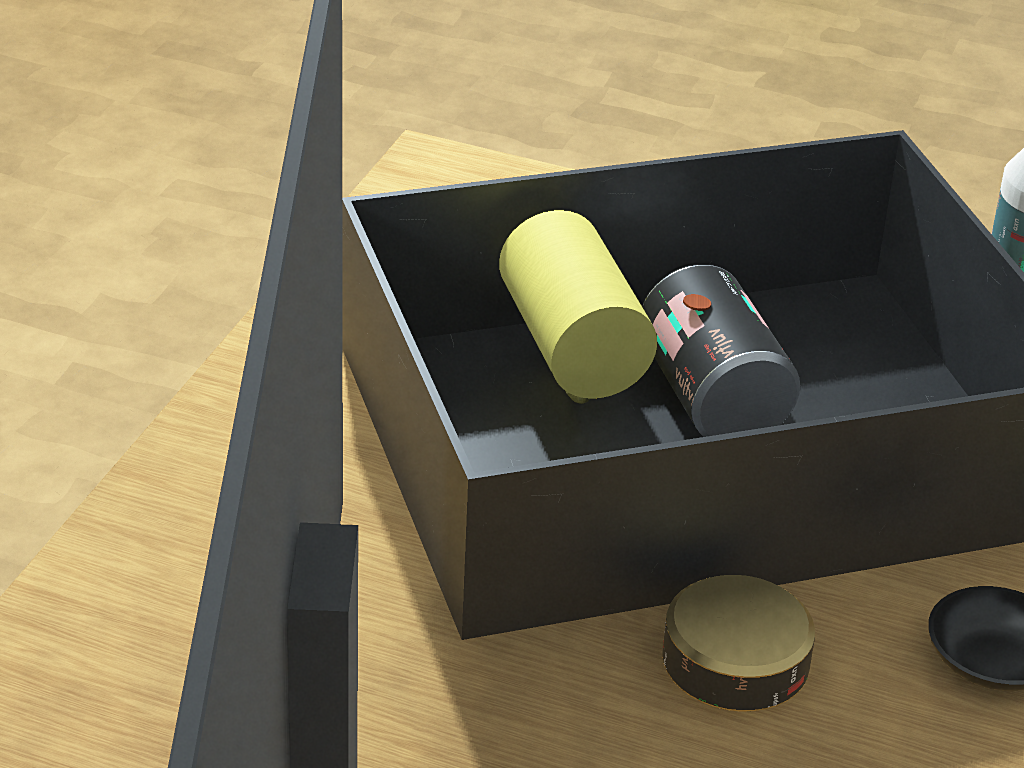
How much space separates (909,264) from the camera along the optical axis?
1605 millimetres

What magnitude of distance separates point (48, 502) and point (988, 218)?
132.2 centimetres

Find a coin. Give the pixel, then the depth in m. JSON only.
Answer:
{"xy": [697, 302], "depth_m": 1.485}

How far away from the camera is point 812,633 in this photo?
1.30m

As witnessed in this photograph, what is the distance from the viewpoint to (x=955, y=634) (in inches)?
53.13

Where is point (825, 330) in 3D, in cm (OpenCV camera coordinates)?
(21.9, -3.7, 160.0)

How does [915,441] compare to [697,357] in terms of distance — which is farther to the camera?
[697,357]

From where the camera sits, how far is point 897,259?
162.2 centimetres

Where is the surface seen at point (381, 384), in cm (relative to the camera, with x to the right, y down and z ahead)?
(-8.3, 0.0, 145.4)

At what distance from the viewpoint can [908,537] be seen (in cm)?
139.5

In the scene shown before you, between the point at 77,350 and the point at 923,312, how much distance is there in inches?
55.27

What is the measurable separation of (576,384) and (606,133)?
179.7cm

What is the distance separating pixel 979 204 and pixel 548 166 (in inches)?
57.68

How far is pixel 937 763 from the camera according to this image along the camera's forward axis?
127.1 centimetres

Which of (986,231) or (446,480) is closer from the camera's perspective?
(446,480)

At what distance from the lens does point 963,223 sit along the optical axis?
4.975 feet

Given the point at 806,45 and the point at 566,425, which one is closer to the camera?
the point at 566,425

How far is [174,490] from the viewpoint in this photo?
4.704 feet
